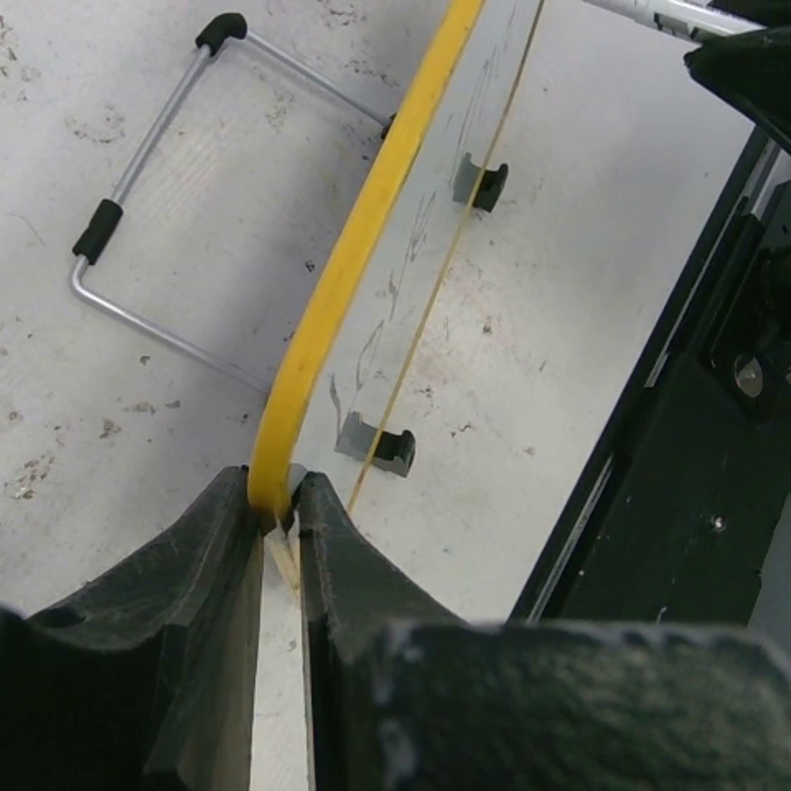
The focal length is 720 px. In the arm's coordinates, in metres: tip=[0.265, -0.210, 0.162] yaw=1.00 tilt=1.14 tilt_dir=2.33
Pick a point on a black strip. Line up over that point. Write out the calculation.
Black strip: at (107, 213)
Where the gripper would land: (116, 511)
Error right in the image ≈ -0.013 m
Error up in the image ≈ 0.121 m
Image right, in the arm's axes = (cos(yaw), sin(yaw)) = (cos(1.00), sin(1.00)) = (0.540, 0.841)
Image up, in the arm's axes = (-sin(yaw), cos(yaw)) = (-0.841, 0.540)
Move = error right × image right + error up × image up = -0.013 × (0.540, 0.841) + 0.121 × (-0.841, 0.540) = (-0.109, 0.054) m
Goal = tip + move = (0.265, -0.210) + (-0.109, 0.054) = (0.156, -0.156) m
Distance to move = √((-0.109)² + 0.054²) = 0.122 m
Lined up already (within 0.02 m)? 0.122 ≥ 0.02, so no
